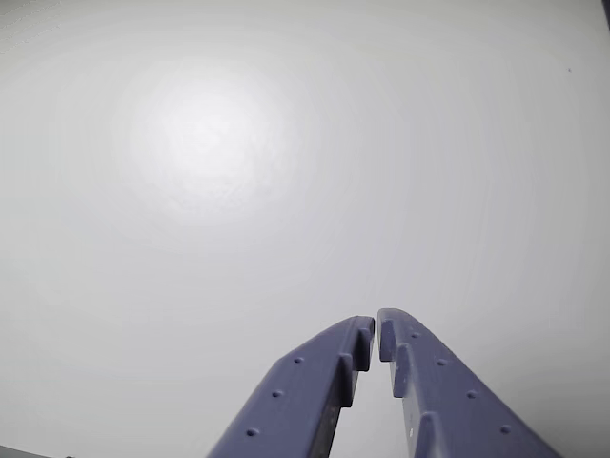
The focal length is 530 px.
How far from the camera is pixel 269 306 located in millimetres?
294

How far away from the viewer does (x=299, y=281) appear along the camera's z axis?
11.63 inches

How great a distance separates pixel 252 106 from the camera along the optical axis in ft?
0.991

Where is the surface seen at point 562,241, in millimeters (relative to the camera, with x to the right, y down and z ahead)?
(137, 10, 302)

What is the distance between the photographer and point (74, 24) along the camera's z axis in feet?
0.990

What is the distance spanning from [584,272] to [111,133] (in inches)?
12.37

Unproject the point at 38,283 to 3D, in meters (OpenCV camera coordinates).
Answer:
(-0.202, 0.038, 0.289)

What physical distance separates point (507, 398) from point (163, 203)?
0.241 m

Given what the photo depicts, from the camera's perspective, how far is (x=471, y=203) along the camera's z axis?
302 mm

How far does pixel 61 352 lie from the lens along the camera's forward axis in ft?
0.939

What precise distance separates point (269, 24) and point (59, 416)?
0.975 feet

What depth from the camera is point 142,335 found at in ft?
0.951

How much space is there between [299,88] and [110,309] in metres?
0.179

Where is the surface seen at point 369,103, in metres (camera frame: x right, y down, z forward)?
(0.016, -0.073, 0.304)

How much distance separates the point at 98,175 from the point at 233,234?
99 mm

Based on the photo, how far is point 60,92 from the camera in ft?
0.979

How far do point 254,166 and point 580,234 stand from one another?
20.6 centimetres

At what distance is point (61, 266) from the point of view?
0.291m
